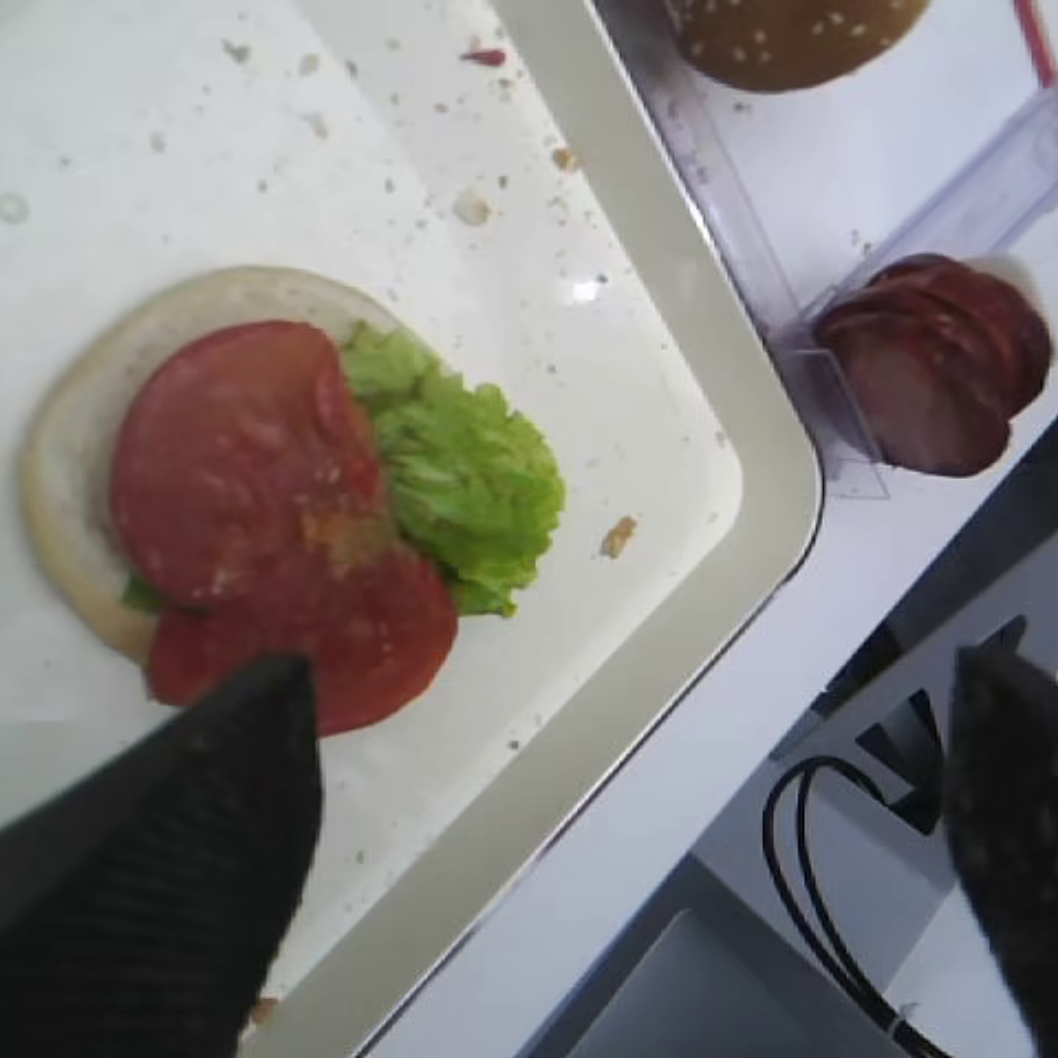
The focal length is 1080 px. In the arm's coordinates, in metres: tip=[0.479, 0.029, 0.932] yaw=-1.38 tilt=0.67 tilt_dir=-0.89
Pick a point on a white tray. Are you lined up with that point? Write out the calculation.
White tray: pixel (120, 148)
Spot straight below the gripper: (302, 587)
Offset right in the picture ≈ -0.023 m
Offset up in the picture ≈ 0.087 m
Picture right, in the arm's axes = (cos(yaw), sin(yaw)) = (cos(-1.38), sin(-1.38)) = (0.190, -0.982)
Picture up, in the arm's axes = (-sin(yaw), cos(yaw)) = (0.982, 0.190)
Move = offset right × picture right + offset up × picture up = -0.023 × (0.190, -0.982) + 0.087 × (0.982, 0.190) = (0.081, 0.039) m
New position = tip + move = (0.479, 0.029) + (0.081, 0.039) = (0.560, 0.068) m
Distance to move = √(0.081² + 0.039²) = 0.090 m
Lined up (within 0.02 m)? 0.090 ≥ 0.02, so no
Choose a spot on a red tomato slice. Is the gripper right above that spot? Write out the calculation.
Red tomato slice: pixel (245, 439)
Spot straight below the gripper: (302, 587)
Offset right in the picture ≈ -0.010 m
Offset up in the picture ≈ 0.029 m
Picture right, in the arm's axes = (cos(yaw), sin(yaw)) = (cos(-1.38), sin(-1.38)) = (0.190, -0.982)
Picture up, in the arm's axes = (-sin(yaw), cos(yaw)) = (0.982, 0.190)
Move = offset right × picture right + offset up × picture up = -0.010 × (0.190, -0.982) + 0.029 × (0.982, 0.190) = (0.027, 0.015) m
New position = tip + move = (0.479, 0.029) + (0.027, 0.015) = (0.506, 0.044) m
Distance to move = √(0.027² + 0.015²) = 0.031 m
Lined up (within 0.02 m)? 0.031 ≥ 0.02, so no
